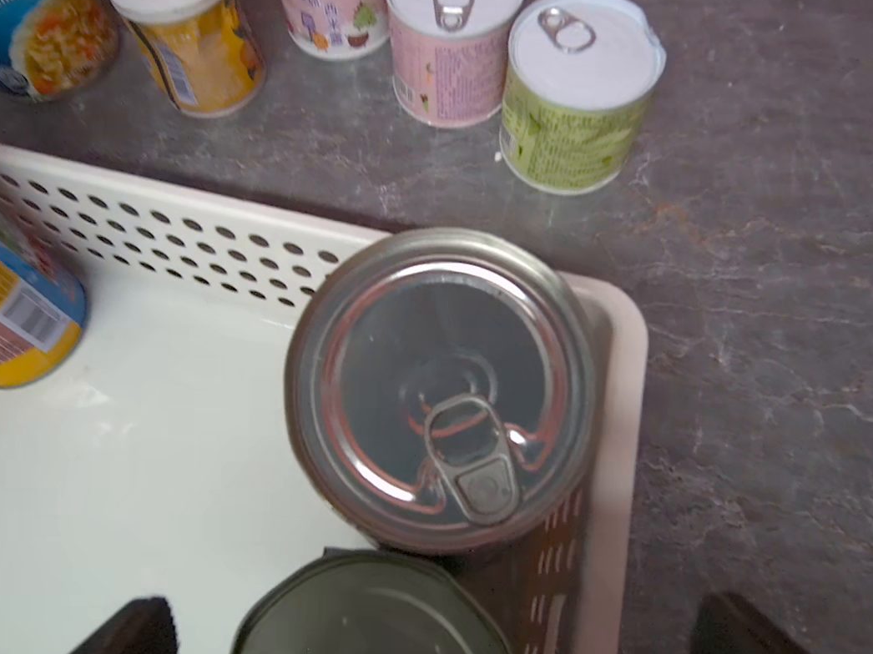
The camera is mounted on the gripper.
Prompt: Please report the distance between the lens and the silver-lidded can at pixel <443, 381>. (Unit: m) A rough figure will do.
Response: 0.15 m.

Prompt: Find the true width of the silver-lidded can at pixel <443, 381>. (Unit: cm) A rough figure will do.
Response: 8 cm.

